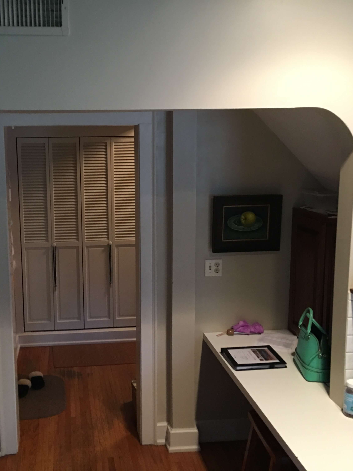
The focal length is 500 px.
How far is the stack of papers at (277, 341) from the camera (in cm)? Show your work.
Opposite edges: (257, 338), (297, 342)
True size ≈ 23.6 cm
Size in pixels = √((297 − 257)² + (342 − 338)²) = 40 px
Distance from the camera = focal length × true size / size in pixels = 500 × 23.6 / 40 = 295.0 cm
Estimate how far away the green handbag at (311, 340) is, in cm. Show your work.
Opposite edges: (310, 307), (310, 381)
True size ≈ 34.9 cm
Size in pixels = 381 − 307 = 74 px
Distance from the camera = focal length × true size / size in pixels = 500 × 34.9 / 74 = 235.8 cm
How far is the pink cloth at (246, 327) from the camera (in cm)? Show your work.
Opposite edges: (232, 326), (263, 330)
True size ≈ 19.0 cm
Size in pixels = √((263 − 232)² + (330 − 326)²) = 31 px
Distance from the camera = focal length × true size / size in pixels = 500 × 19.0 / 31 = 306.5 cm
